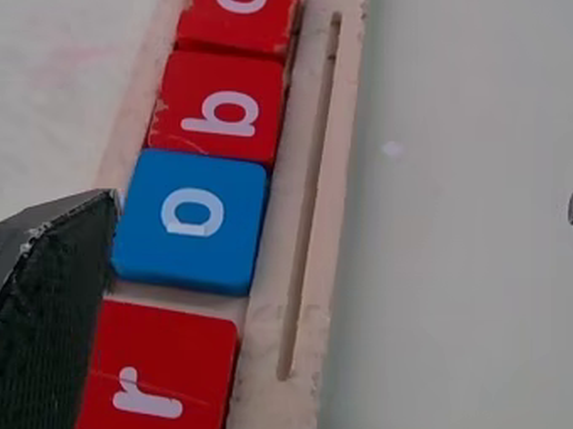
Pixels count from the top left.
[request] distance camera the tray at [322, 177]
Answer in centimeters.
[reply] 16.7
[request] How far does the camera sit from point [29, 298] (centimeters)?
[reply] 7.2
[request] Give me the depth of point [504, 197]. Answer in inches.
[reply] 6.9
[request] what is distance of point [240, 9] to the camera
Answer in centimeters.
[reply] 18.4
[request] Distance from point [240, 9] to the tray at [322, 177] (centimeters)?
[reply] 5.6
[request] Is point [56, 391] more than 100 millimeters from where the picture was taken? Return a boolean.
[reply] false
